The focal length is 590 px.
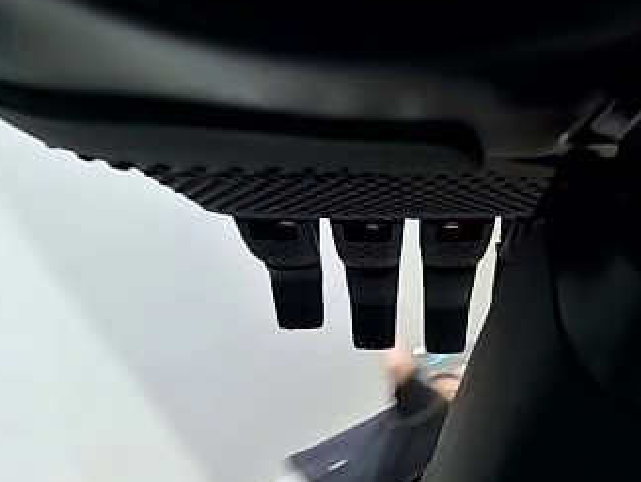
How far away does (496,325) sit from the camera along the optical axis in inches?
2.37

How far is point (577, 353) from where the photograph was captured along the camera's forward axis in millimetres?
51

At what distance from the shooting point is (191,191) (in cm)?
8.6

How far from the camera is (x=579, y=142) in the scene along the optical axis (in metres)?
0.06

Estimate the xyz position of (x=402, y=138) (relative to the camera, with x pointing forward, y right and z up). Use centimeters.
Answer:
(6.0, 0.8, 1.0)

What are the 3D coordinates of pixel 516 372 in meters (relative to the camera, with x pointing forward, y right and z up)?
(0.055, 0.019, -0.013)

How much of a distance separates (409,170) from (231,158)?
0.065ft

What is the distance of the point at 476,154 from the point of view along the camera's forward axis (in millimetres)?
60

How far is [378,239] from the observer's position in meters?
0.14

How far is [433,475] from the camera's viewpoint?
6.8cm

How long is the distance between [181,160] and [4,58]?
0.056 feet

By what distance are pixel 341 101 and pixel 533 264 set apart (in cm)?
2.4

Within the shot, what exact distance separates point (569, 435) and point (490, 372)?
0.01 m

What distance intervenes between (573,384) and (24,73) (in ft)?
0.19

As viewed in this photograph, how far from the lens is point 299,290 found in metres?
0.17

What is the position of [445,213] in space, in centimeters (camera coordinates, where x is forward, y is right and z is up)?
(8.9, 1.9, 0.4)

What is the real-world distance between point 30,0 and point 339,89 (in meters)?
0.03

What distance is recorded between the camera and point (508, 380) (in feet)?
0.18
